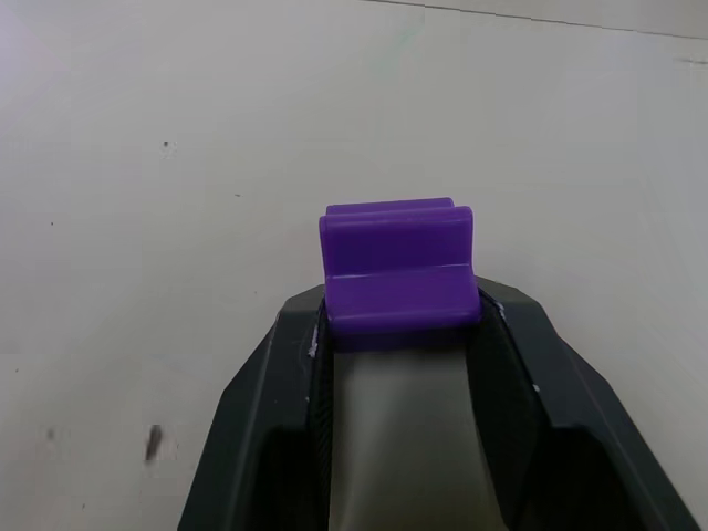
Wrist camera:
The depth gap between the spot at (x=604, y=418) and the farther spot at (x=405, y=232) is 2.4 cm.
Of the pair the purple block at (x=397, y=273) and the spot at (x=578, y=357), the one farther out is the purple block at (x=397, y=273).
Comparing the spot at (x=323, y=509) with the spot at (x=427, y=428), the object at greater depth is the spot at (x=427, y=428).
